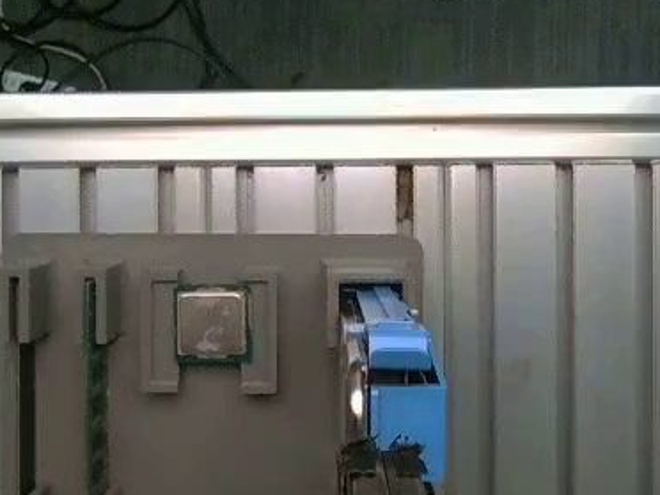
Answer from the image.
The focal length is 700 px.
**What's the depth of the grey fixture at (215, 490) in this frame?**
35 centimetres

**Answer this for the image: the disk at (385, 357) closer to the camera than the green memory board at (89, 384)? True or false?**
true

**Point (197, 18) is how far from the camera?**
116 centimetres

**From this vantage point, how far off is point (57, 41)?**
116 centimetres

**What depth does the camera see the processor chip at (210, 327) at?**
33 centimetres

